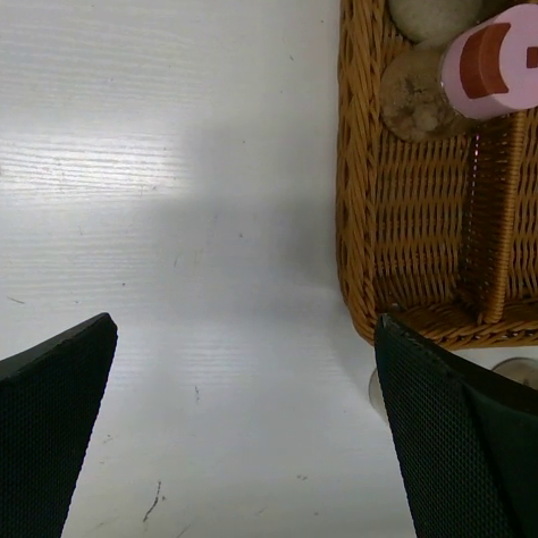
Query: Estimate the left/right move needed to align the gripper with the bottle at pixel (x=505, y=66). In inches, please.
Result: Roughly 4.7 in to the right for the bottle at pixel (x=505, y=66).
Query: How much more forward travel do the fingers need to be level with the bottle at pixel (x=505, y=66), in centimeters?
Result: 12.3 cm ahead.
